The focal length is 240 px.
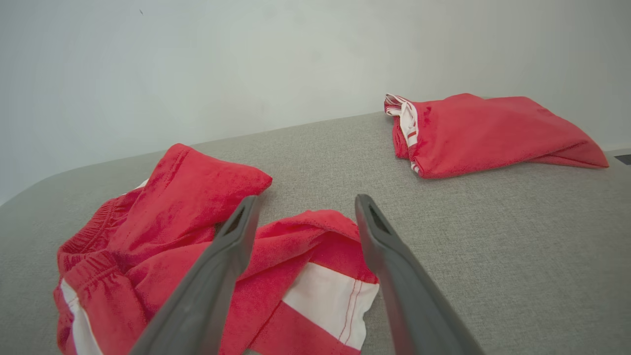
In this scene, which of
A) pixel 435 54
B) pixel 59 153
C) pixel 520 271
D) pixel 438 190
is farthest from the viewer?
pixel 59 153

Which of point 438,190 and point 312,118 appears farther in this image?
point 312,118

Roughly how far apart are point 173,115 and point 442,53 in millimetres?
645

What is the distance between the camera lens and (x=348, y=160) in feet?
0.990

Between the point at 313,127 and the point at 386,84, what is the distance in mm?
245

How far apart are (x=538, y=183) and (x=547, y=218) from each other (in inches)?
1.86

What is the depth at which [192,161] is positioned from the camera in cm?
22.6

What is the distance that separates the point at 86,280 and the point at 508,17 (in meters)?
0.735

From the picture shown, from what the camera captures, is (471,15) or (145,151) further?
(145,151)

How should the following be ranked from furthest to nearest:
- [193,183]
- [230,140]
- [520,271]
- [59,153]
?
[59,153] > [230,140] > [193,183] > [520,271]

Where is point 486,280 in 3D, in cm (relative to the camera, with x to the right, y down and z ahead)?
(12.1, 6.1, 16.8)

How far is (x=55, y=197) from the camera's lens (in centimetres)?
39.5

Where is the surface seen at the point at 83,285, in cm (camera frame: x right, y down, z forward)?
(-14.9, 5.9, 14.8)

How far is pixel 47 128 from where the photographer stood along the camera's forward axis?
0.644 metres

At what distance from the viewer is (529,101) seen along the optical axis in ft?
1.062

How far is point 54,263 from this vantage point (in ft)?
0.845

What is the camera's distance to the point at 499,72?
0.517 m

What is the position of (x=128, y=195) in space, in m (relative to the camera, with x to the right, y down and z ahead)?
(-0.196, 0.001, 0.249)

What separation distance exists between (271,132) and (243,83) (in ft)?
0.670

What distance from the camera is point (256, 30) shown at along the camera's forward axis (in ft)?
1.614

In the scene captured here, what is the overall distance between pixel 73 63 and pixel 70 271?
671 millimetres

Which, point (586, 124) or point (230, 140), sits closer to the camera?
point (230, 140)

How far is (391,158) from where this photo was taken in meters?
0.290
